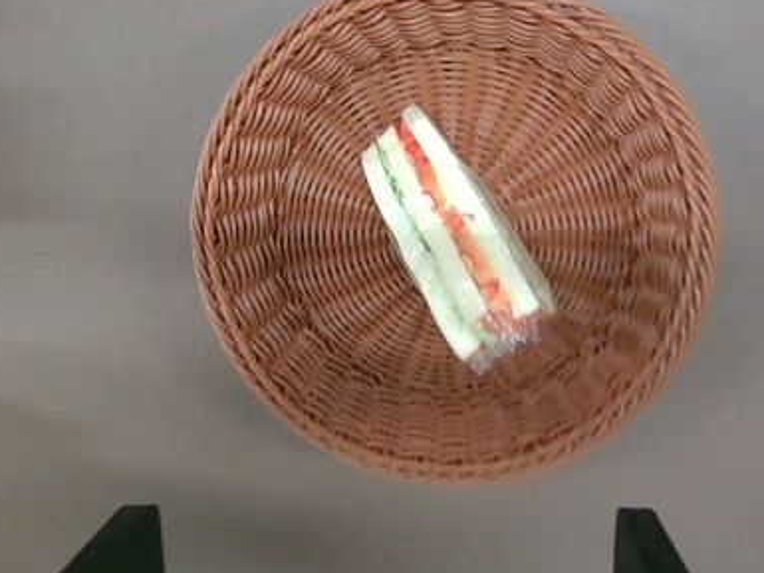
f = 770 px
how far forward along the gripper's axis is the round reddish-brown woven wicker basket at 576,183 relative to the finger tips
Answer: Ignoring sideways offset, the round reddish-brown woven wicker basket at 576,183 is ahead of the fingertips along the tool axis by 30.9cm.
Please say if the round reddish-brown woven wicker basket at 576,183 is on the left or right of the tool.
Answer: To reach the round reddish-brown woven wicker basket at 576,183, the hand has to go right.
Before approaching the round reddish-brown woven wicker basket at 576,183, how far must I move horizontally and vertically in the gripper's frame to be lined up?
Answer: To line the gripper up with the round reddish-brown woven wicker basket at 576,183 in its own frame, it should move 8.8cm right and 5.5cm up.
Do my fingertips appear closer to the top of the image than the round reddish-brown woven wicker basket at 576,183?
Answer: No.
